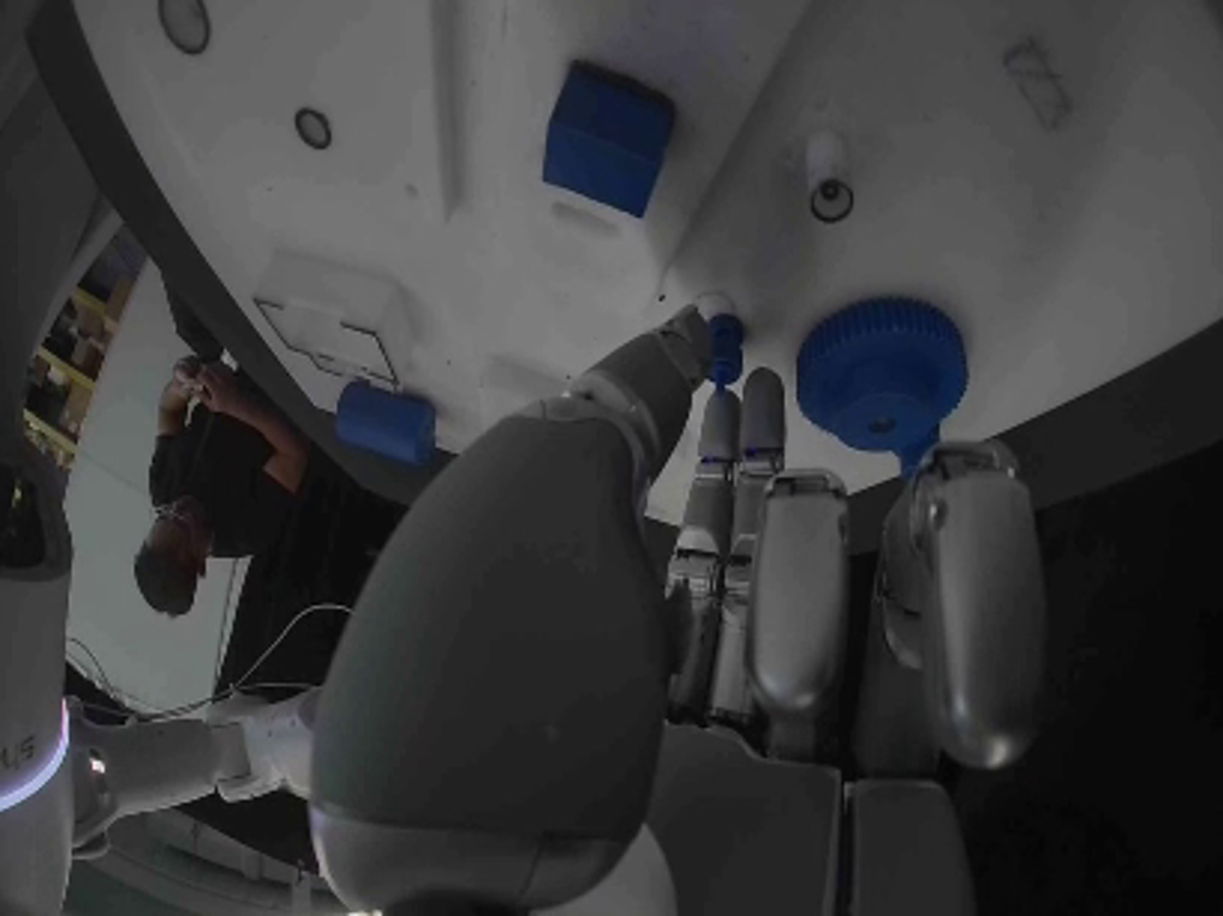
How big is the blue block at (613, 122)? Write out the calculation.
True size: about 2.1 cm
Edges: (586, 194), (629, 82)
Size in pixels = sqrt((629 - 586)^2 + (194 - 82)^2) = 120 px
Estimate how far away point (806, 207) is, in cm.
8.9
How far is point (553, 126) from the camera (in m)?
0.061
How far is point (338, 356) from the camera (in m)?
0.172
